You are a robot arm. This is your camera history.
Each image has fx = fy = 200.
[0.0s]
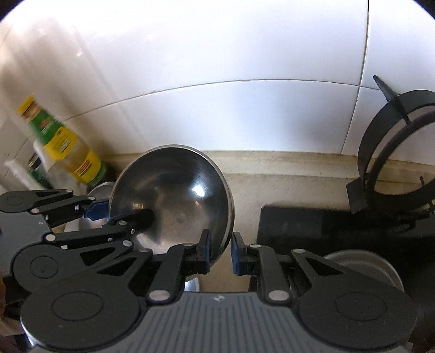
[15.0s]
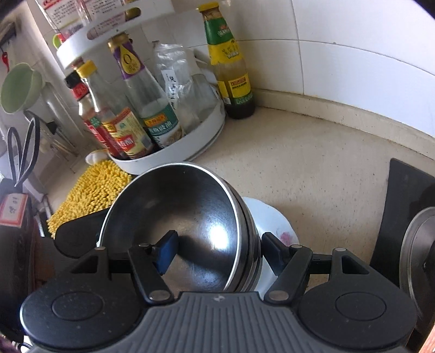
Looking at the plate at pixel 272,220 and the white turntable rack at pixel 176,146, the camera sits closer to the plate.
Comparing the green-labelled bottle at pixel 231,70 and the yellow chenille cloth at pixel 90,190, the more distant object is the yellow chenille cloth.
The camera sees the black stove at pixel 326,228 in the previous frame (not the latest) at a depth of 26 cm.
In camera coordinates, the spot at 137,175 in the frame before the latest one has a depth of 16 cm.
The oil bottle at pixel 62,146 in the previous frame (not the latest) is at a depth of 27 cm.
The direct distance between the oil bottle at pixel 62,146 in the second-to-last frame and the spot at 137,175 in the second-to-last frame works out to 23 cm.
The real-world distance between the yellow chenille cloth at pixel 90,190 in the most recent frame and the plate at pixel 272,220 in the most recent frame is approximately 42 cm.
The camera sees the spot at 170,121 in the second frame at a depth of 34 cm.
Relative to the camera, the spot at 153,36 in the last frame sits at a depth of 45 cm.
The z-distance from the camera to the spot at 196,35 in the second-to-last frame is 17 cm.
